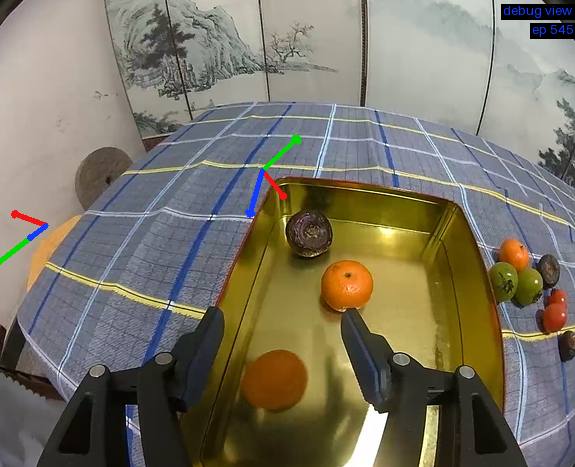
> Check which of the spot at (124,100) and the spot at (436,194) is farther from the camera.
the spot at (124,100)
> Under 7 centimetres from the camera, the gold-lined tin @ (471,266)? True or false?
false
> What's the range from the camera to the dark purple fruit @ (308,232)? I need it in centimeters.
19.5 centimetres
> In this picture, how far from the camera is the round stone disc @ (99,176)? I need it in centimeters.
110.6 centimetres
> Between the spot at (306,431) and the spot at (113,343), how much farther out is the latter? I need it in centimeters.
3.9 centimetres
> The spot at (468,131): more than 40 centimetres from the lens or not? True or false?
true
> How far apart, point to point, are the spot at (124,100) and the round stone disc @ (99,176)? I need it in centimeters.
57.2 centimetres
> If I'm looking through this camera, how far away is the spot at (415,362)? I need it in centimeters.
6.8 centimetres
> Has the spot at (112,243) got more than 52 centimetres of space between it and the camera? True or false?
false
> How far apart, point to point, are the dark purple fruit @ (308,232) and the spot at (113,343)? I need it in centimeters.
19.7 centimetres
